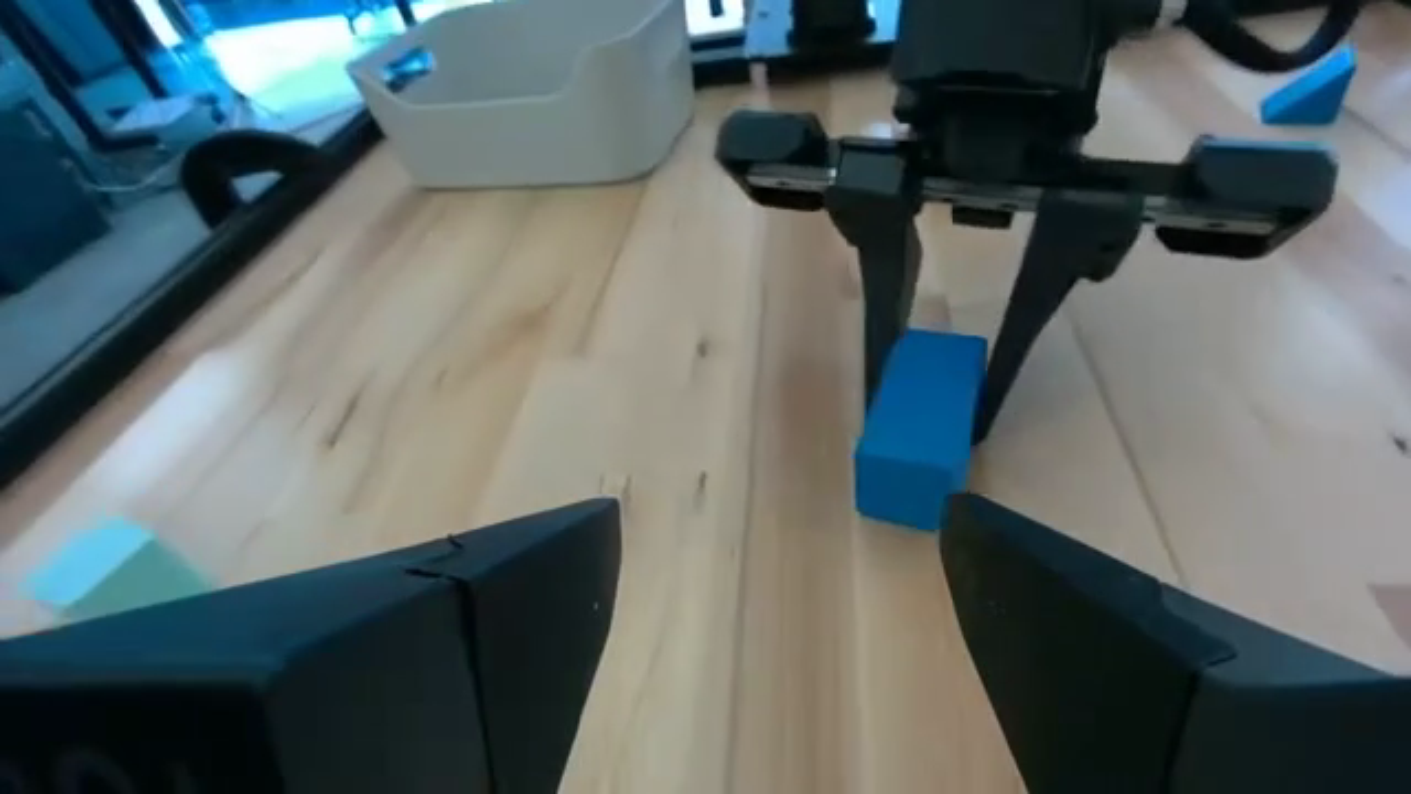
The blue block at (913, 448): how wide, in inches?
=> 1.2 in
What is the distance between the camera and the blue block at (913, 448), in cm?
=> 20.7 cm
